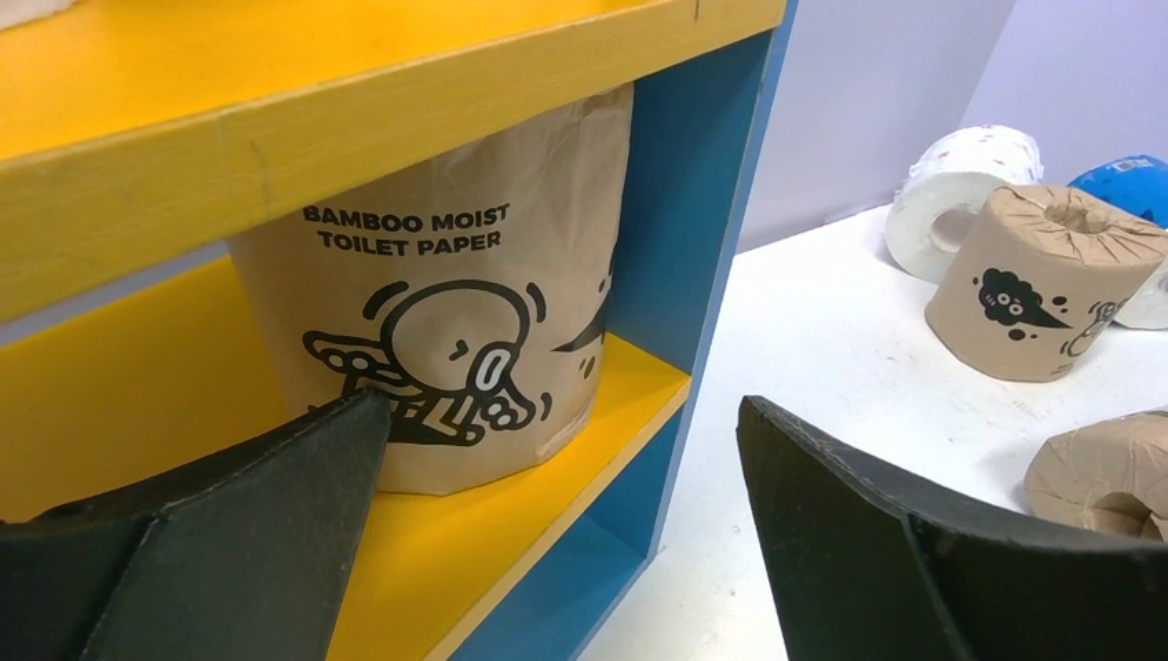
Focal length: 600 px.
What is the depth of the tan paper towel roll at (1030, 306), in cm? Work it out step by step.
True span ≈ 13.8 cm
Edges: (992, 374), (1093, 199)
Span in the image = √((1093 - 992)² + (374 - 199)²) = 202 px
Distance from the camera = focal length · true span / span in the image = 600 · 13.8 / 202 = 41.0 cm
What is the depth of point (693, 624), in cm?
29.3
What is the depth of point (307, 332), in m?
0.133
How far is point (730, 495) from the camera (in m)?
0.353
